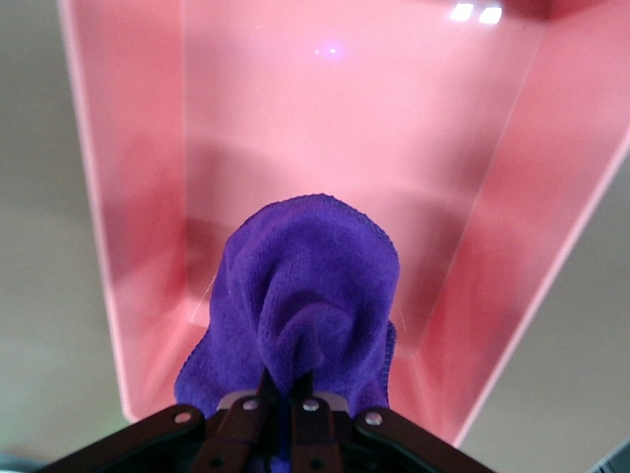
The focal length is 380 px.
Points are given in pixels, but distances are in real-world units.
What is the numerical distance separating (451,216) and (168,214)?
21.0cm

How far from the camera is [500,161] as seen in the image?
260 mm

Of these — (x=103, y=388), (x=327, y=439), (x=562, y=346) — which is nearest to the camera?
(x=327, y=439)

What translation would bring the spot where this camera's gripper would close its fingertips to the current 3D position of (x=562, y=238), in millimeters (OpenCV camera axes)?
(131, -59, 22)

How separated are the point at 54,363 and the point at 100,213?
0.976 feet

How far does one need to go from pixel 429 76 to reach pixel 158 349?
284mm

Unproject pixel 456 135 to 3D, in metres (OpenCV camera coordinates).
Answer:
(0.096, -0.071, 0.262)

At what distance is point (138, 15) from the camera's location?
0.624ft

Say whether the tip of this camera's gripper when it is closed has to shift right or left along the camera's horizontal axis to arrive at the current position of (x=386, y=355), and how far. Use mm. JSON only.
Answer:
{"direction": "right", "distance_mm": 42}

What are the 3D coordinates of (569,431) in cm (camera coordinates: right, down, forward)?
(27.3, 20.9, 40.8)

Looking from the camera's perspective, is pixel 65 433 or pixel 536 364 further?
pixel 65 433

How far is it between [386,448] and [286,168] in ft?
0.692

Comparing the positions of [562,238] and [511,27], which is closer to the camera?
[562,238]

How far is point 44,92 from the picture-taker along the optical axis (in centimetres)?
26.2

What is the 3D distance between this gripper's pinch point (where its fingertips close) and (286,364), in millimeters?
38

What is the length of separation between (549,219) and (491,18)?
126 mm

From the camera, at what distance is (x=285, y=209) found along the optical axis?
163 mm

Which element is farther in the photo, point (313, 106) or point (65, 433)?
point (65, 433)

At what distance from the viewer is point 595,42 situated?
0.604 feet

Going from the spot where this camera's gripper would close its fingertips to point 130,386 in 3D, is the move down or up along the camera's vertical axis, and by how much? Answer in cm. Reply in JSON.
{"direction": "down", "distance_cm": 4.6}

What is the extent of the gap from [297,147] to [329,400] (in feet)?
0.615

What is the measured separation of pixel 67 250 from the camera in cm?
32.7

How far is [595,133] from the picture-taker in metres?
0.175

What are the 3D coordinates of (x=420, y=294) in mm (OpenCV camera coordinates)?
(89, 49, 330)

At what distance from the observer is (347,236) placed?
0.500 ft

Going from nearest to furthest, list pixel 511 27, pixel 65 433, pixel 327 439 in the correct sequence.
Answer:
pixel 327 439 < pixel 511 27 < pixel 65 433

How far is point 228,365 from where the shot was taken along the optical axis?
0.548 ft
